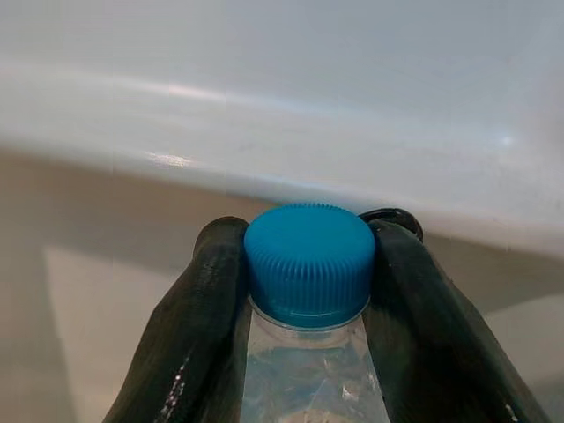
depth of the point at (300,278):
7.2 cm
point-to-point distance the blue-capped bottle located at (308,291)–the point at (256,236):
1.8 cm
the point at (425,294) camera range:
6.4 cm
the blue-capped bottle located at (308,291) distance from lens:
7.3 cm
